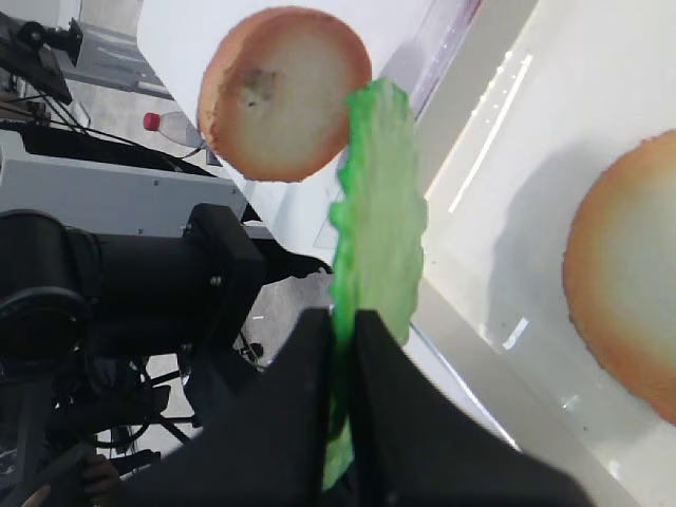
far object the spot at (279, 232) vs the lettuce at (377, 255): The spot at (279, 232).
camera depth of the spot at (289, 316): 193.0 cm.
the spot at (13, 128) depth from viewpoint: 91.3 cm.
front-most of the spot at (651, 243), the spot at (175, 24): The spot at (651, 243).
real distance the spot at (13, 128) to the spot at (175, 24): 56.6 cm.
